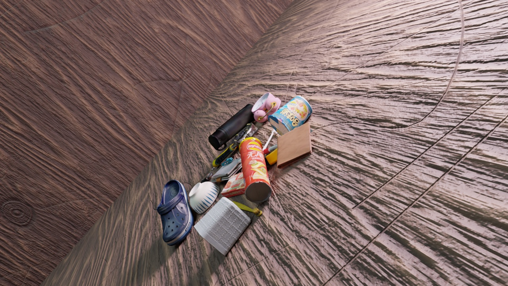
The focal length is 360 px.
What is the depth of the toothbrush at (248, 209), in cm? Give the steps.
Opposite edges: (232, 201), (262, 214)
Real size parallel to the image plane ≈ 8.8 cm
Apparent size = √((262 − 232)² + (214 − 201)²) = 33 px
Distance = focal length × real size ÷ apparent size = 360 × 8.8 ÷ 33 = 96.0 cm
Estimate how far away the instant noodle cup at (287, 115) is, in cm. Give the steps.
Opposite edges: (273, 128), (309, 103)
Real size parallel to the image plane ≈ 13.0 cm
Apparent size = √((309 − 273)² + (128 − 103)²) = 44 px
Distance = focal length × real size ÷ apparent size = 360 × 13.0 ÷ 44 = 106.4 cm
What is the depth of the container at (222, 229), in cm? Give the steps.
Opposite edges: (237, 206), (208, 242)
Real size parallel to the image plane ≈ 11.8 cm
Apparent size = √((237 − 208)² + (242 − 206)²) = 46 px
Distance = focal length × real size ÷ apparent size = 360 × 11.8 ÷ 46 = 92.3 cm
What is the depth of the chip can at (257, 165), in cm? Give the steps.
Opposite edges: (251, 136), (259, 202)
Real size parallel to the image plane ≈ 18.4 cm
Apparent size = √((259 − 251)² + (202 − 136)²) = 66 px
Distance = focal length × real size ÷ apparent size = 360 × 18.4 ÷ 66 = 100.4 cm
